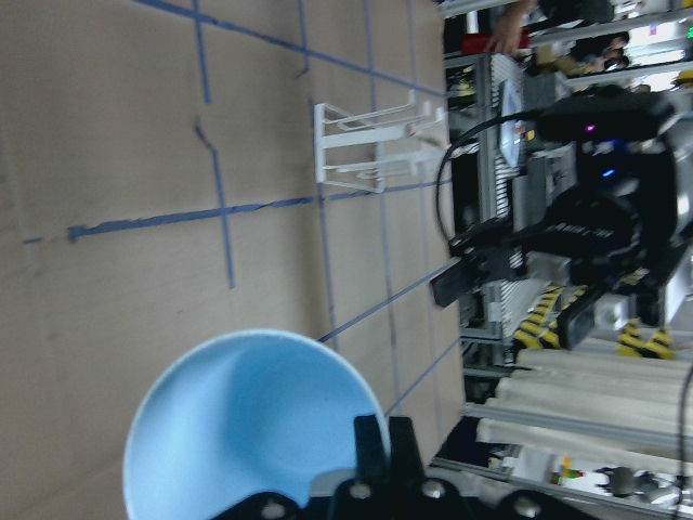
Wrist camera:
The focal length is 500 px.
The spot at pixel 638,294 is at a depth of twenty-seven centimetres.
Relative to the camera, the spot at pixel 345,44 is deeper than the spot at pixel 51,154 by forty-four centimetres.
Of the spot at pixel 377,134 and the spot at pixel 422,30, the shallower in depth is the spot at pixel 377,134.
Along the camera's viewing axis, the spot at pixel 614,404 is one hundred fifty-four centimetres out.
